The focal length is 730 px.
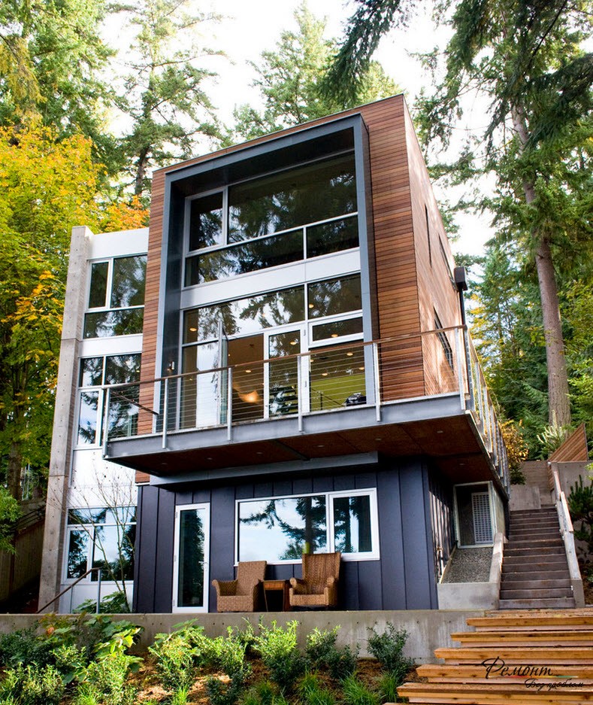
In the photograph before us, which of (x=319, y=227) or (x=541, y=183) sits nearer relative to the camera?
(x=319, y=227)

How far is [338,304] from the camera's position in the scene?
1291cm

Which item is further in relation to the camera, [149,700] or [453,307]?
[453,307]

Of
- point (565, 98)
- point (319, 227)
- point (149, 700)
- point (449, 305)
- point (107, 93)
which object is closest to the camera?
point (149, 700)

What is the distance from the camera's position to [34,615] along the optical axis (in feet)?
37.9

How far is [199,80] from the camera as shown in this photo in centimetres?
3053

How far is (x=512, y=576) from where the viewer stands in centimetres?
1248

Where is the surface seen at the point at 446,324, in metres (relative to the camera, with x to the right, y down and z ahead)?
(3.44, -0.64, 16.61)

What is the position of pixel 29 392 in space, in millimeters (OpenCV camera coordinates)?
(-7492, 1118, 20359)

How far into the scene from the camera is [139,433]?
13422mm

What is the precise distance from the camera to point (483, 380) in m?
14.5

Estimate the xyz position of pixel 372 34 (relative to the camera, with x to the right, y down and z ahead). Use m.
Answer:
(1.07, -4.50, 10.27)

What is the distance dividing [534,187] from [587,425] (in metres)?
7.32

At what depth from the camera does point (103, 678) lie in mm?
8234

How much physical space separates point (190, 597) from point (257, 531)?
166 cm

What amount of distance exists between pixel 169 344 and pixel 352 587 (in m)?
5.63

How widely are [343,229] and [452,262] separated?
356 inches

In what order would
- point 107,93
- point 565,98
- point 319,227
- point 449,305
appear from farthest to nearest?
point 107,93 → point 449,305 → point 319,227 → point 565,98

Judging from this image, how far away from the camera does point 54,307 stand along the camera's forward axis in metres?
20.2

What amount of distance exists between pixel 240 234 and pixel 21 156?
1027 centimetres

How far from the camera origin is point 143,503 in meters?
13.5

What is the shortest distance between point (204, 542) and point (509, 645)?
6925 millimetres

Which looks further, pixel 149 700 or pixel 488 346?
pixel 488 346
